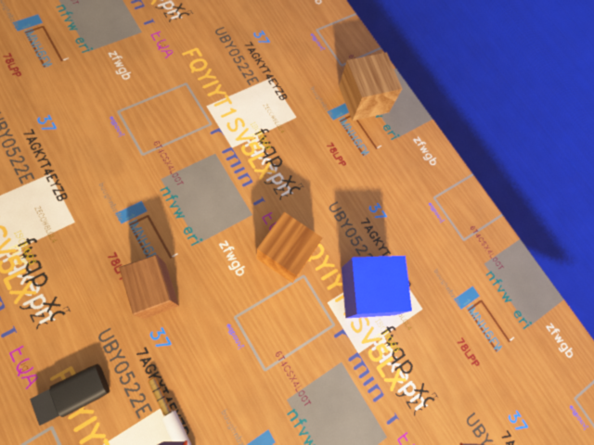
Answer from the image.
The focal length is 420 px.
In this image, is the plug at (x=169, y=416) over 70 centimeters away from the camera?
no

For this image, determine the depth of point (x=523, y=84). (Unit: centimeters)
around 66.8 centimeters

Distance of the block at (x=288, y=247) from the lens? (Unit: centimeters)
around 34.2 centimeters

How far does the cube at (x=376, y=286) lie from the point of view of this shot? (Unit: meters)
around 0.332 meters

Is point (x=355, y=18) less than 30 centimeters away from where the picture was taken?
no

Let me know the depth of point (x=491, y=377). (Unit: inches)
around 14.3 inches

